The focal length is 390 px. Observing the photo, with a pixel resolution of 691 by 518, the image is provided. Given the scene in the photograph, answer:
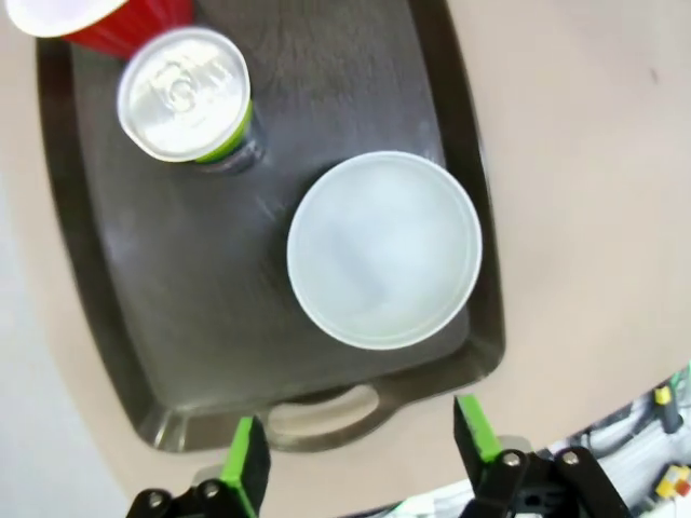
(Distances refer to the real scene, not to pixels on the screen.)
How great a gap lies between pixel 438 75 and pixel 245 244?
170 millimetres

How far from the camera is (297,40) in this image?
0.211 metres

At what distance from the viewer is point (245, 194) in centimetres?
23.3

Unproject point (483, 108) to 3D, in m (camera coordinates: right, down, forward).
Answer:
(0.112, -0.121, 0.268)

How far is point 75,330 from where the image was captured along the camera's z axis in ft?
0.777

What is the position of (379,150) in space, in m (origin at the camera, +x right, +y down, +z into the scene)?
(0.026, -0.073, 0.235)

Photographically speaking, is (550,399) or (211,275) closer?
(211,275)

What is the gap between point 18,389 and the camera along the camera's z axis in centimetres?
23.3

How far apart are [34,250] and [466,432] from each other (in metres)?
0.282

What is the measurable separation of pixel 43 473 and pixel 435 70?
468 mm

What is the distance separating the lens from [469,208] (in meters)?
0.244

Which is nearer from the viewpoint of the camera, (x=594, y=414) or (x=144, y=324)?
(x=144, y=324)

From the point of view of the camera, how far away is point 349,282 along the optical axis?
0.253 m

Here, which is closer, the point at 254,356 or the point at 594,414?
the point at 254,356

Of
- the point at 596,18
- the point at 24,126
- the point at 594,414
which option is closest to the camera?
the point at 24,126

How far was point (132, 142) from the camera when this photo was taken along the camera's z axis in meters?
0.213

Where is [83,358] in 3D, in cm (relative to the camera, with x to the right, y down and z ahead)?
(-18.7, 6.7, 24.2)

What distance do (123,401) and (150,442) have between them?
4.0 centimetres

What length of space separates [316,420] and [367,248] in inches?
5.48

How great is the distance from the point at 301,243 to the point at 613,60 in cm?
36.9

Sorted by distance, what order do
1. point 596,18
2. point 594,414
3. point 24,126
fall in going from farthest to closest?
1. point 594,414
2. point 596,18
3. point 24,126

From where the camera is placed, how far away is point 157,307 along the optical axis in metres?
0.240

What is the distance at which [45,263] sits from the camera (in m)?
0.222
